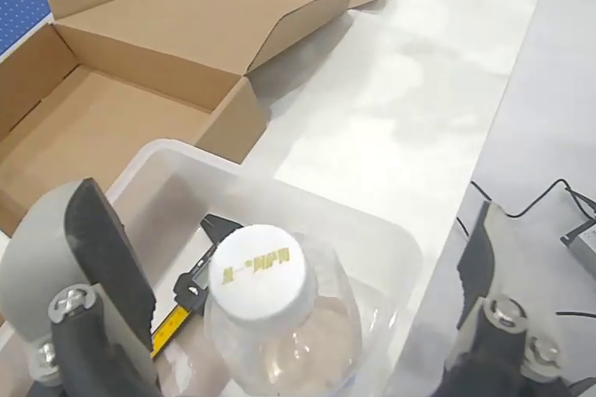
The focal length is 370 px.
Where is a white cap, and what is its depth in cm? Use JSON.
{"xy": [260, 282], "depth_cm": 10.6}
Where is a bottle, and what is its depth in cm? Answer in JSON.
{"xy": [281, 316], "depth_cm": 10.3}
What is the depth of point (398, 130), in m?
0.351
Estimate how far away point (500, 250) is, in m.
0.100
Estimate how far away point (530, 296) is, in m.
0.090
